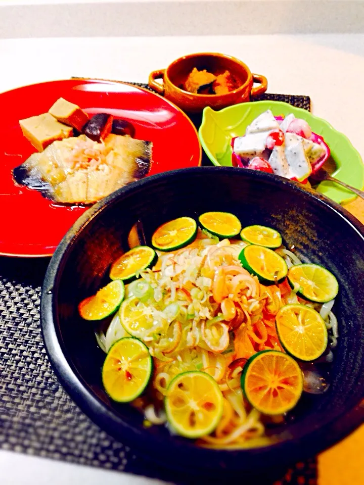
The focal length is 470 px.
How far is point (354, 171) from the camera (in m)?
0.425
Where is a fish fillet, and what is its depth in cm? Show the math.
Pixel: (85, 167)
Endpoints: (14, 179), (151, 156)
Size in pixels = √((151 − 14)² + (179 − 156)²) = 139 px
Actual size ≈ 13.3 cm
Depth = focal length × actual size ÷ size in pixels = 470 × 13.3 ÷ 139 = 45.0 cm
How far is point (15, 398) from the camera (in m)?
0.319
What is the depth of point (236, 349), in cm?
31.3
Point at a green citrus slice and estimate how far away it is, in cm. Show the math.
Pixel: (193, 404)
Endpoints: (192, 371), (195, 437)
Size in pixels = √((195 − 192)² + (437 − 371)²) = 66 px
Actual size ≈ 4.1 cm
Depth = focal length × actual size ÷ size in pixels = 470 × 4.1 ÷ 66 = 29.2 cm
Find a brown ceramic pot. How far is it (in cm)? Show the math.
Pixel: (212, 66)
Endpoints: (148, 81), (267, 82)
Size in pixels = √((267 − 148)² + (82 − 81)²) = 119 px
Actual size ≈ 12.3 cm
Depth = focal length × actual size ÷ size in pixels = 470 × 12.3 ÷ 119 = 48.6 cm
